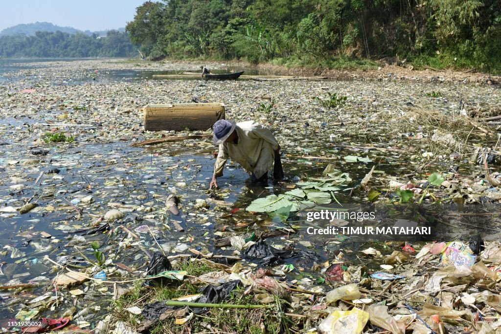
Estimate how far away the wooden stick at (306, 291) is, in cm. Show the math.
Endpoints: (289, 288), (323, 294)
Actual size ≈ 26.4 cm
Size in the image = √((323 - 289)² + (294 - 288)²) = 35 px
Focal length ≈ 390 px
Distance = focal length · actual size / size in the image = 390 · 26.4 / 35 = 294.2 cm
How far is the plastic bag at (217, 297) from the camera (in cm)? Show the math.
Endpoints: (191, 308), (240, 281)
Actual size ≈ 40.9 cm
Size in the image = √((240 - 191)² + (308 - 281)²) = 56 px
Distance = focal length · actual size / size in the image = 390 · 40.9 / 56 = 284.8 cm
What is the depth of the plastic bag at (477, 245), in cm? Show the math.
Endpoints: (472, 236), (480, 252)
Actual size ≈ 14.9 cm
Size in the image = √((480 - 472)² + (252 - 236)²) = 18 px
Distance = focal length · actual size / size in the image = 390 · 14.9 / 18 = 322.8 cm
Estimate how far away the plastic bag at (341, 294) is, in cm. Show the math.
Endpoints: (325, 297), (359, 290)
Actual size ≈ 24.4 cm
Size in the image = √((359 - 325)² + (297 - 290)²) = 35 px
Distance = focal length · actual size / size in the image = 390 · 24.4 / 35 = 271.9 cm
